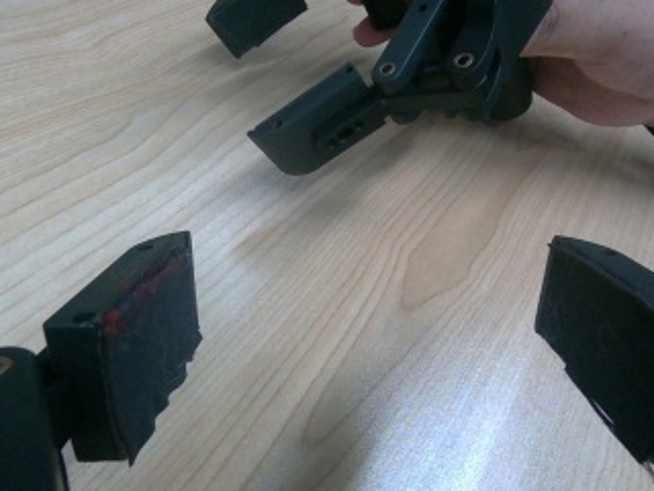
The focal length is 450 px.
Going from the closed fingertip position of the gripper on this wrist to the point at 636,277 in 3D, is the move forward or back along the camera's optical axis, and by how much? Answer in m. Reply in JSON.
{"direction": "back", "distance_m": 0.036}

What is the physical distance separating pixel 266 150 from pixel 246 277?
0.043m

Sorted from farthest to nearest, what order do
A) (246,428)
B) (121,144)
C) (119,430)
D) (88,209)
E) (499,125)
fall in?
1. (499,125)
2. (121,144)
3. (88,209)
4. (246,428)
5. (119,430)

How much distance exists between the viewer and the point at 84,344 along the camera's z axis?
2.48 inches

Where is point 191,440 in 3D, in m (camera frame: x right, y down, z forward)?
(-0.036, 0.052, 0.118)

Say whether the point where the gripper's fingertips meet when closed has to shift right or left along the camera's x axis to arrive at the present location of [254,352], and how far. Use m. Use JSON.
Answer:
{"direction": "left", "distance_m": 0.032}

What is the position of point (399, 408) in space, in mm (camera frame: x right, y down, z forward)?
(22, 50, 137)

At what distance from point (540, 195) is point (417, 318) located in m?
0.105

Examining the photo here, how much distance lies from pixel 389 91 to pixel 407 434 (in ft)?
0.336

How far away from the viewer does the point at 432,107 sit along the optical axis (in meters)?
0.130

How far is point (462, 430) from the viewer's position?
0.137m

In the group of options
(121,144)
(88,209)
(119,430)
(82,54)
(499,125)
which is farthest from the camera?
(499,125)

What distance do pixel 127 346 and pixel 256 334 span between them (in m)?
0.072

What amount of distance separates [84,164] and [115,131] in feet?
0.067

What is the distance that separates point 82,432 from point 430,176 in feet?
0.562

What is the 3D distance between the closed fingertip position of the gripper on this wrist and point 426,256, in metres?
0.069

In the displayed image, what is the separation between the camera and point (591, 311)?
0.082 metres

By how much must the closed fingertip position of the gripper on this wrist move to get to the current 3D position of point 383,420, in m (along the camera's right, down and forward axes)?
(0.007, 0.045, 0.020)

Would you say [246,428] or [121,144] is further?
[121,144]

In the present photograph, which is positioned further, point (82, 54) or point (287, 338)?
point (82, 54)

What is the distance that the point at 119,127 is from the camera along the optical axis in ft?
0.577

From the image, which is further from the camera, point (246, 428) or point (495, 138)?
point (495, 138)

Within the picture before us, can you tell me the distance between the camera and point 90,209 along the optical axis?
0.497 feet

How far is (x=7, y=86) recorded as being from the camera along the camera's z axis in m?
0.174

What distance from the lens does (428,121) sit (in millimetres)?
228

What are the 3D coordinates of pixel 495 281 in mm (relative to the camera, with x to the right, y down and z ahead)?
(67, 14, 176)

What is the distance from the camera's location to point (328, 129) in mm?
137
